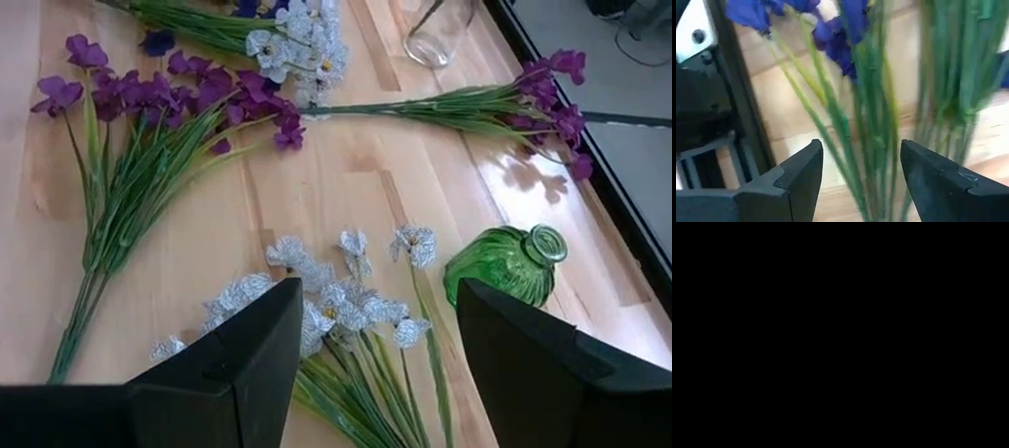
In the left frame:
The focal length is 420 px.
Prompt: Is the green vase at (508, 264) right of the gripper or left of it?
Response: right

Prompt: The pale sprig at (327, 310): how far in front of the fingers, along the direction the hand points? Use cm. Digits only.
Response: 10.5

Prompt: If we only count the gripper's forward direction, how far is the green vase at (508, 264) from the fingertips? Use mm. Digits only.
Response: 152

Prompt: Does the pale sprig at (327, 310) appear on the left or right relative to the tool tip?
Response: left

